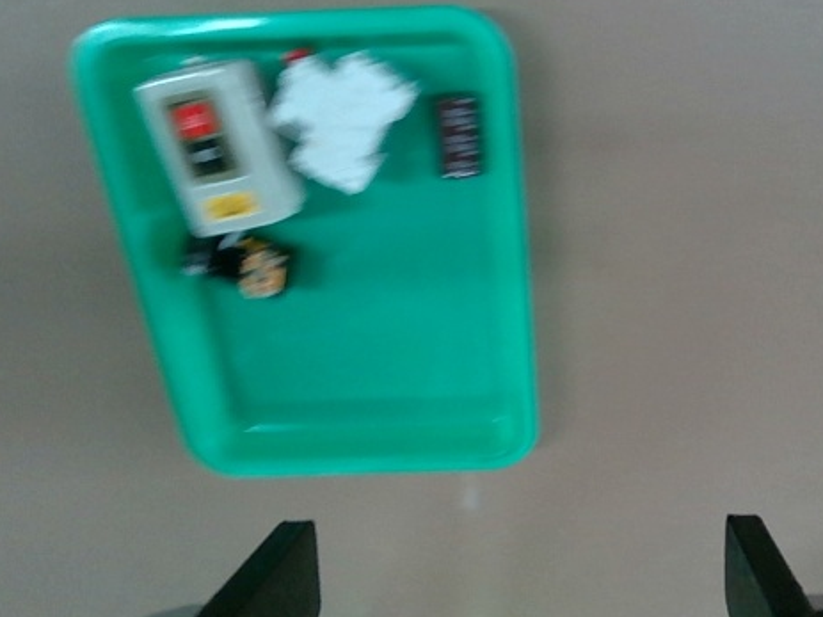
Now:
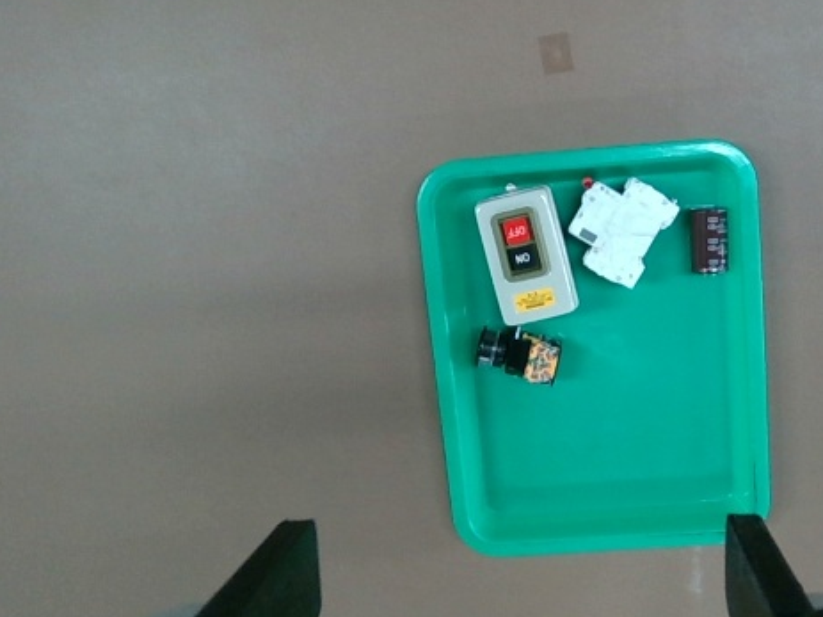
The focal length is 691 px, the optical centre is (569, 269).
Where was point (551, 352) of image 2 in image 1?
[275, 263]
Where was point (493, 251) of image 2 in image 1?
[167, 144]
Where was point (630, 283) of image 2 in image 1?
[356, 187]
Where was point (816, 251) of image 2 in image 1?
[598, 152]
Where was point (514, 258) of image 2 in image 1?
[197, 154]
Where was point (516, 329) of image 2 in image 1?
[222, 238]
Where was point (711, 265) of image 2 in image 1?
[455, 170]
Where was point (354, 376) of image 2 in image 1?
[52, 279]
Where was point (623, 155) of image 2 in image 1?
[344, 22]
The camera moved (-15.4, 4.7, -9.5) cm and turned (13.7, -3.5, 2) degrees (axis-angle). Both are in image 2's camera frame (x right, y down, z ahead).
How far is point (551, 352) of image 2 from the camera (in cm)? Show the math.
Match in image 1: (275, 263)
Lens distortion: small
Corrected for the turn = (275, 263) rotated by (-13.7, 3.5, -2) degrees = (319, 439)
Parallax in x = 319 - 551 = -232 px
Pixels from centre = 319 - 569 = -250 px
Depth = (focal length * move right - pixels from centre * move ahead) / parallax = (691 * (-15.4) - (-250) * (-9.5)) / (-232) = (-10641.4 - 2375) / (-232) = -13016.4 / (-232) = 56.1 cm
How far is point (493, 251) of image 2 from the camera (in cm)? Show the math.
Match in image 1: (167, 144)
Lens distortion: small
Corrected for the turn = (167, 144) rotated by (-13.7, 3.5, -2) degrees = (225, 325)
Parallax in x = 225 - 493 = -268 px
Pixels from centre = 225 - 569 = -344 px
Depth = (focal length * move right - pixels from centre * move ahead) / parallax = (691 * (-15.4) - (-344) * (-9.5)) / (-268) = (-10641.4 - 3268) / (-268) = -13909.4 / (-268) = 51.9 cm
